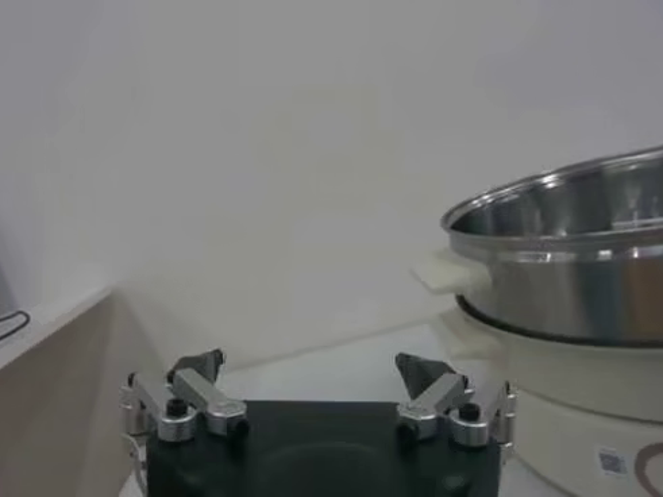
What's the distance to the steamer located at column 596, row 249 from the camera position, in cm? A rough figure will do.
Approximately 28 centimeters

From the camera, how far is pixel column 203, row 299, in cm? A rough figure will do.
Approximately 74 centimeters

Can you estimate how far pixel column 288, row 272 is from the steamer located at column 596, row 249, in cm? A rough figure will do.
Approximately 51 centimeters

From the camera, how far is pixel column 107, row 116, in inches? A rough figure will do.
Approximately 27 inches

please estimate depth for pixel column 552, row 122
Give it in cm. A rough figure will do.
Approximately 68 centimeters

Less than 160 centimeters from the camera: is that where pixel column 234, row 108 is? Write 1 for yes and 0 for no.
1

